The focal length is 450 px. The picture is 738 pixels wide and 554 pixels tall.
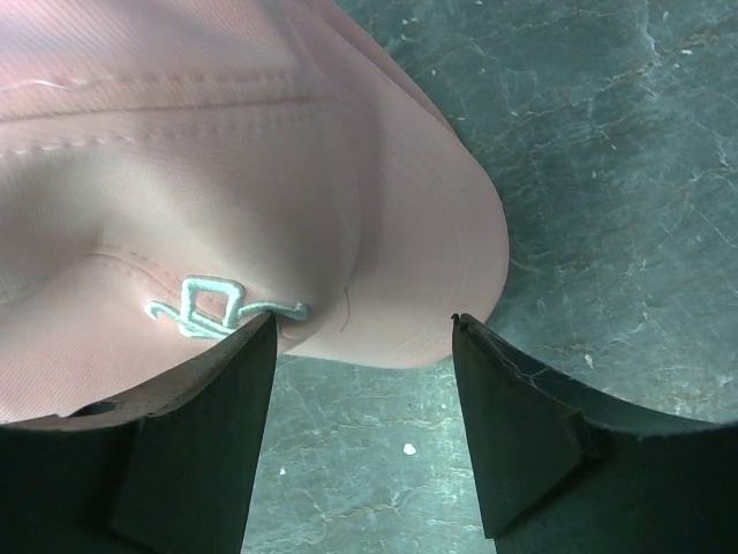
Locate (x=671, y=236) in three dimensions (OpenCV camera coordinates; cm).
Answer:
(14.1, -2.0, 20.7)

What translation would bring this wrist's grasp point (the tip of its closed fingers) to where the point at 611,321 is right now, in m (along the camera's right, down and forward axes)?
(0.119, 0.004, 0.067)

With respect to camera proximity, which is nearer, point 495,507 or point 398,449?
point 495,507

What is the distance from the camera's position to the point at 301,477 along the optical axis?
29.6cm

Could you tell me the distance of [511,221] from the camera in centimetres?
24.3

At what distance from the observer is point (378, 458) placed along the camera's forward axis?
0.887 feet

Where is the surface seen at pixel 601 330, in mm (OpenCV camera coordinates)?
(113, 25, 218)

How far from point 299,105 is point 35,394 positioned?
0.348 feet

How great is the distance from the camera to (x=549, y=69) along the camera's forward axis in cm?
23.9

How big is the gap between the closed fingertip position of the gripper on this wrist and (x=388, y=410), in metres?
0.136

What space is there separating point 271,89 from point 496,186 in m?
0.167

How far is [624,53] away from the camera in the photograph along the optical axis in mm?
222

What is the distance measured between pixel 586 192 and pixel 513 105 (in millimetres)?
63

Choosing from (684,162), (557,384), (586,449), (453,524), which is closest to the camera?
(586,449)

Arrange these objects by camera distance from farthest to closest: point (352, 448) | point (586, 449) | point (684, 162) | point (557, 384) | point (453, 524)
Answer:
1. point (352, 448)
2. point (453, 524)
3. point (684, 162)
4. point (557, 384)
5. point (586, 449)

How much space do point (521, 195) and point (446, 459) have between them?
151 millimetres

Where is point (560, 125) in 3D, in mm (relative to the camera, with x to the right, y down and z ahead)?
(101, -80, 234)

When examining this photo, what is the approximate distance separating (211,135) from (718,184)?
8.50 inches

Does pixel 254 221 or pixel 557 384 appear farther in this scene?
pixel 254 221

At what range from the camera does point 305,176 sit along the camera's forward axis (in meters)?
0.121

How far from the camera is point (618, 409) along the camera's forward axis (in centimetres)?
7.4

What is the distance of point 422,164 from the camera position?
162 mm

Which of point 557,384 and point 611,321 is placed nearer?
point 557,384

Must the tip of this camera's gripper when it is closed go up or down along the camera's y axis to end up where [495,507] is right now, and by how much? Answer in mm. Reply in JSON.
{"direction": "down", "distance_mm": 35}

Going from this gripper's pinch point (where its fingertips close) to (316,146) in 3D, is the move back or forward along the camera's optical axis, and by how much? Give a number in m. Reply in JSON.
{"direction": "back", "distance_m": 0.029}

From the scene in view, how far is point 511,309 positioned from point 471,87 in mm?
130

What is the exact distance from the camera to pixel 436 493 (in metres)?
0.251
